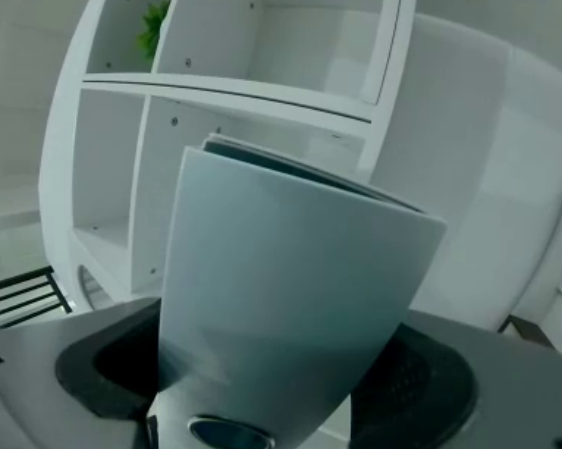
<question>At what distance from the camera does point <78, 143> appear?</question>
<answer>Estimated at 15.5 in.</answer>
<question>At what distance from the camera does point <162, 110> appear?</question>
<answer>Estimated at 11.4 in.</answer>
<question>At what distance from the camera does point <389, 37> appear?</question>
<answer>Estimated at 5.8 in.</answer>
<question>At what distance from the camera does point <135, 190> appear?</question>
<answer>Estimated at 12.4 in.</answer>
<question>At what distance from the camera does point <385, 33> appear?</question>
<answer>Estimated at 5.8 in.</answer>
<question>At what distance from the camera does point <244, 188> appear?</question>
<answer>Estimated at 2.0 in.</answer>
